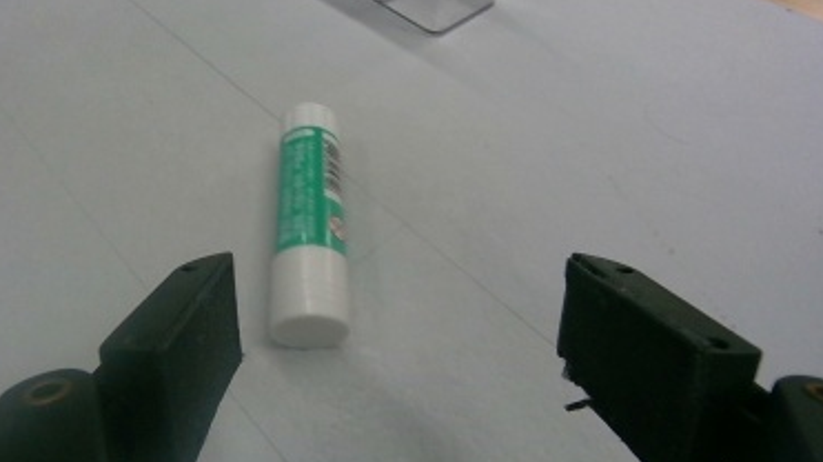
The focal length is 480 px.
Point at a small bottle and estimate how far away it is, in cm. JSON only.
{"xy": [309, 296], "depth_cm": 14.8}
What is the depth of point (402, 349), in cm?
16.7
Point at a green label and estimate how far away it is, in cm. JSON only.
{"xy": [309, 174], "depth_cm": 17.4}
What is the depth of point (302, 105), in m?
0.195
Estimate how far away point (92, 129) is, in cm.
21.6
